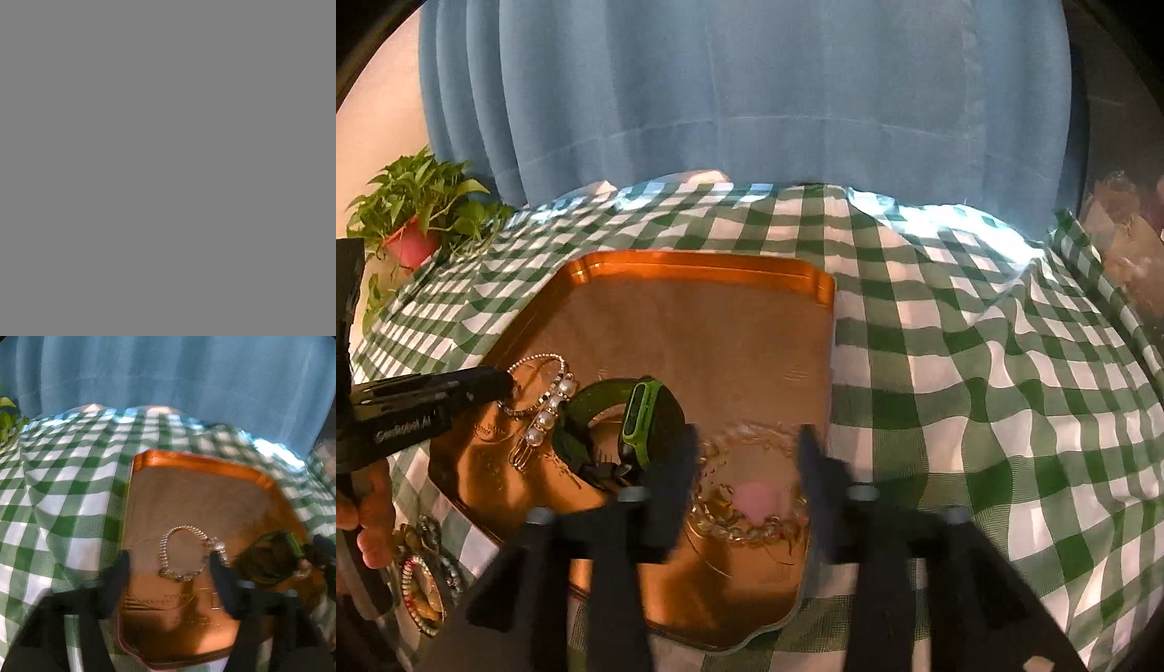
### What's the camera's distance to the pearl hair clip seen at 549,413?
6.4in.

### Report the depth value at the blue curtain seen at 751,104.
11.4in.

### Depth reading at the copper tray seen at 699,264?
10.2in.

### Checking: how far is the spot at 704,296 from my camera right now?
9.6in.

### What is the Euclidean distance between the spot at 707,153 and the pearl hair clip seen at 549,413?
16.7in.

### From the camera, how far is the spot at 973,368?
6.4in.

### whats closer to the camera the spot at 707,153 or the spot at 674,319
The spot at 674,319.

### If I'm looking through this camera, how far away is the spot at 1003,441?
5.1in.

